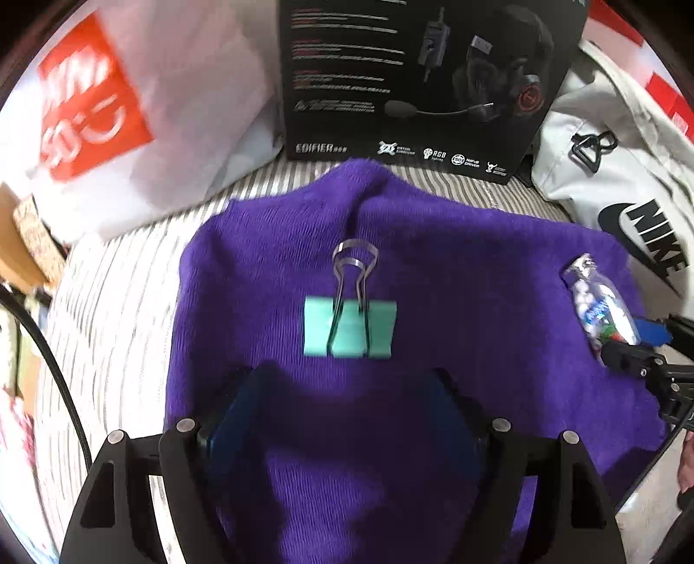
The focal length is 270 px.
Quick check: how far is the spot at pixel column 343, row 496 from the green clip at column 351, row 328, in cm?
8.1 cm.

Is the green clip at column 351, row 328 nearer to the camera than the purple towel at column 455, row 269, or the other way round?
The green clip.

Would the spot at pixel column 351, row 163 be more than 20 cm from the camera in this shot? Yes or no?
No.

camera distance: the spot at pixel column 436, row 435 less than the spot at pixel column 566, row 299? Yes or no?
Yes.

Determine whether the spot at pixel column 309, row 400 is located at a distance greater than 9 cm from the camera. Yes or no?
Yes.

